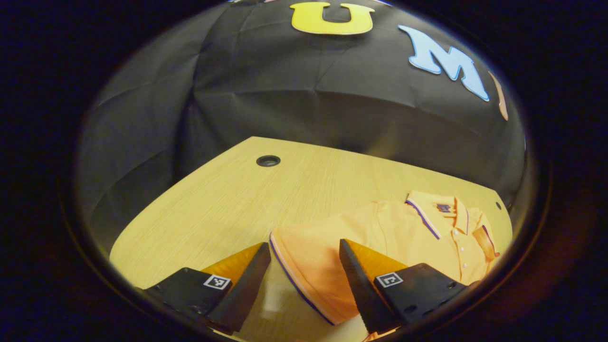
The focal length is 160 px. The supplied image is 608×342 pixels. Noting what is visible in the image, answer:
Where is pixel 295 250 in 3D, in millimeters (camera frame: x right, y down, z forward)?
(-10, 100, 157)

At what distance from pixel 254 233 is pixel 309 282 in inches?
3.83

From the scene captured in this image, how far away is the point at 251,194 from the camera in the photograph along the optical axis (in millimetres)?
238

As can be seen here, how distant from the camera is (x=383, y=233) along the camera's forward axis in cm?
17.9

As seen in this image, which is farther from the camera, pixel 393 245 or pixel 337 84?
pixel 337 84

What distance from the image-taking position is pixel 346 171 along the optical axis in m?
0.33

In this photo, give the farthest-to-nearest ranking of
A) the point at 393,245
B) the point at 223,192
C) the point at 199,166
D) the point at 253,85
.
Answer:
the point at 199,166 > the point at 253,85 > the point at 223,192 > the point at 393,245

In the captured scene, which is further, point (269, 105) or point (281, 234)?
point (269, 105)

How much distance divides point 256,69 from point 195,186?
0.47 meters

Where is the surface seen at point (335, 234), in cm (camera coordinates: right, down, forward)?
(4.1, 8.9, 18.1)

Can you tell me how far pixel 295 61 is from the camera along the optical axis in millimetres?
353

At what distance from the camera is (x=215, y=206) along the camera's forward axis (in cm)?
20.5

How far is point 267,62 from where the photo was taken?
372 mm

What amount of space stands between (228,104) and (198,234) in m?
0.54

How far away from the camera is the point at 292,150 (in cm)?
40.1

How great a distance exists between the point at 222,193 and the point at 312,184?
0.16 m

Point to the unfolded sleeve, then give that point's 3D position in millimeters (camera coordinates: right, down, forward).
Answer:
[309, 266], at (6, 114, 138)

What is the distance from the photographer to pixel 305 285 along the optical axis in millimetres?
114
